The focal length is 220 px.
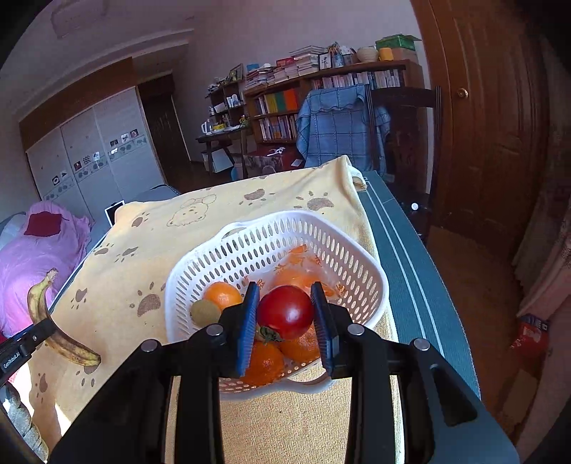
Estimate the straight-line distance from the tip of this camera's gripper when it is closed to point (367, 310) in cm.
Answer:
7.1

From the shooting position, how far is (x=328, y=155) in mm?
1273

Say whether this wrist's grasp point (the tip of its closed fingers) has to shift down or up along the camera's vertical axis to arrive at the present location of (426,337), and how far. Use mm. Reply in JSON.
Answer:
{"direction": "down", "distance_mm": 61}

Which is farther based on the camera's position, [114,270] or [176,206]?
[176,206]

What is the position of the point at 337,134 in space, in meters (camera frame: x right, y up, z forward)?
(0.319, 0.579, 1.160)

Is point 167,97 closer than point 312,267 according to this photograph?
No

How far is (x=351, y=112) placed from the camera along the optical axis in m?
1.021

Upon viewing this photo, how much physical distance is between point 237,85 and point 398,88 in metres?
2.107

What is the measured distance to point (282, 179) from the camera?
0.464 meters

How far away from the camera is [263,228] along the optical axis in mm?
237

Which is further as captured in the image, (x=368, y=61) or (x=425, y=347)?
(x=368, y=61)

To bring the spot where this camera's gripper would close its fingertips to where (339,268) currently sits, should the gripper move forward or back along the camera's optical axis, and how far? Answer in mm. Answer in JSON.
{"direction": "forward", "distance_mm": 68}

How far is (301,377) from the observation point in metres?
0.157

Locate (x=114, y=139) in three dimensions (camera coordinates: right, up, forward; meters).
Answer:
(-2.750, 1.543, 2.545)

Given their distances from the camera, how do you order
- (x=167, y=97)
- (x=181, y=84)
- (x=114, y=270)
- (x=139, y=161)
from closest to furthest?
(x=114, y=270) < (x=139, y=161) < (x=181, y=84) < (x=167, y=97)

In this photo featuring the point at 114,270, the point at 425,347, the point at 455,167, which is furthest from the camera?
the point at 455,167

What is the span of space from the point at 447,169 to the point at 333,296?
4.549 ft

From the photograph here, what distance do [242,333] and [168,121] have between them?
591.1cm

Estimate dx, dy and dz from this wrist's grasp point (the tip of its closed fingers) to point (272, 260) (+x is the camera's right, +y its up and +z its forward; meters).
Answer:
(-0.013, 0.006, 0.118)

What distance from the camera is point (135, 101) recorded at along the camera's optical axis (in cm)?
250.4

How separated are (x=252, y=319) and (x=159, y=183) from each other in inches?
156.70

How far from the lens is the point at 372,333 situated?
0.243ft

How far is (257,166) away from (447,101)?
1.491m

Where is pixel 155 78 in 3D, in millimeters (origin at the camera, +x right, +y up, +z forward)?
(-2948, 3579, 3461)

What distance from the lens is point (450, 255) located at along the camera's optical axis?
1.033 metres

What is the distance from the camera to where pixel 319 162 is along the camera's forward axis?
1.351 metres

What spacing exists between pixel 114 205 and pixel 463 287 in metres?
2.234
